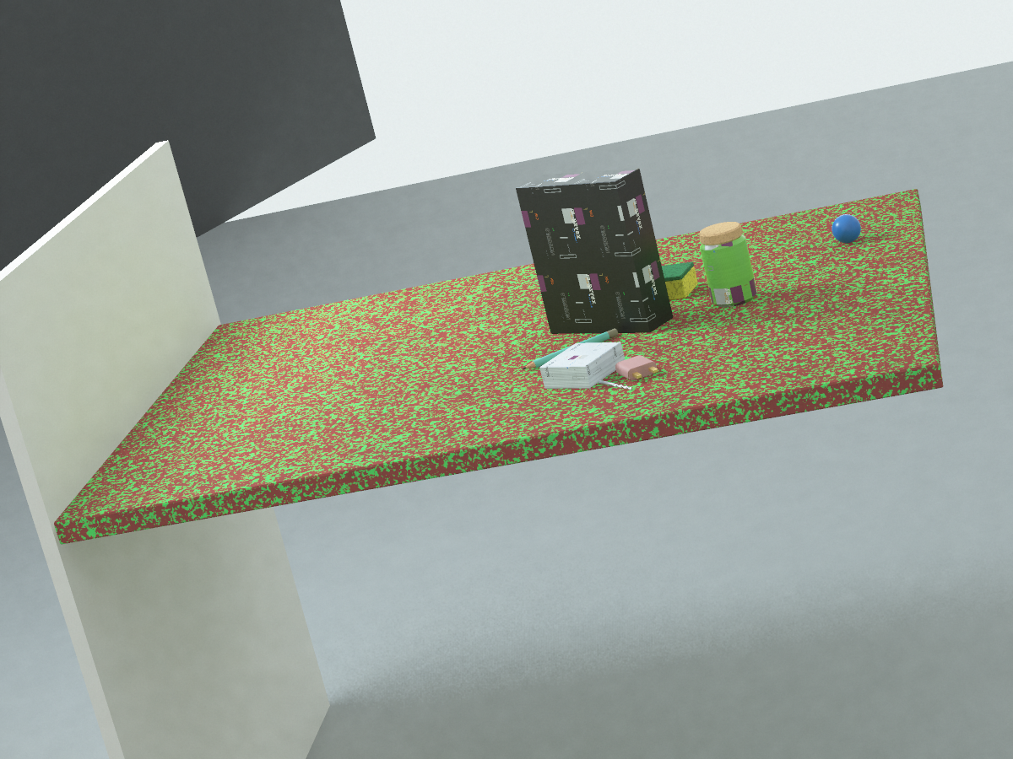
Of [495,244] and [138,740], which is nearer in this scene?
[138,740]

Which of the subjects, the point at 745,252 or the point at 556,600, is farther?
the point at 556,600

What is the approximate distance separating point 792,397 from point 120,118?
5.03m

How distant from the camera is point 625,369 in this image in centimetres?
287.6

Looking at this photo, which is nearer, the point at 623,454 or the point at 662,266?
the point at 662,266

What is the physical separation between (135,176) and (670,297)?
32.19 inches

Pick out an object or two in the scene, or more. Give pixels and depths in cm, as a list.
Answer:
- box (595, 252): 305.5 cm
- jar (727, 264): 305.1 cm

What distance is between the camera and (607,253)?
3.04m

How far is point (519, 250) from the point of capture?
21.298 feet

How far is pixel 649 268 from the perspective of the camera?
10.003 feet

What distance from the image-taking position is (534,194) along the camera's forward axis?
308.0 centimetres

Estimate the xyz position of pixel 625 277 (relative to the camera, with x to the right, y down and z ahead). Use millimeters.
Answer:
(156, -133, 3040)

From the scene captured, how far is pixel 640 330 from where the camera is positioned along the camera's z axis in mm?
3059

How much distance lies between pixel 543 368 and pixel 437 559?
1506 millimetres

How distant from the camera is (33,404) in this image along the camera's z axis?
2.89m

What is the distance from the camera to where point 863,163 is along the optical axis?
6.51 meters

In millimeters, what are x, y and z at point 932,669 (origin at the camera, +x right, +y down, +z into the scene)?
(631, 429, 3456)

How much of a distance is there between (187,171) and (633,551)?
3.87 metres
